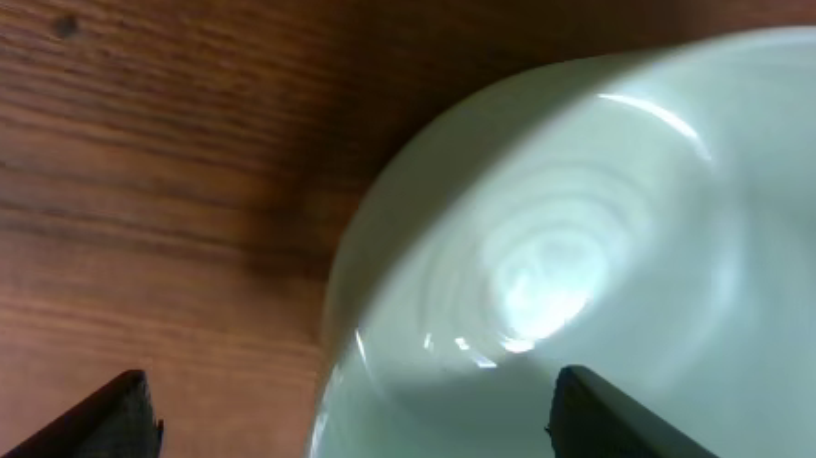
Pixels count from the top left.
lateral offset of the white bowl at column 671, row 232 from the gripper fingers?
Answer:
right by 2.7 inches
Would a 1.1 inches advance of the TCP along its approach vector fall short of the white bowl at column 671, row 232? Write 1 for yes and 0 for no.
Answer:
1
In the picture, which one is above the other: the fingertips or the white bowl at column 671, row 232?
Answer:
the white bowl at column 671, row 232
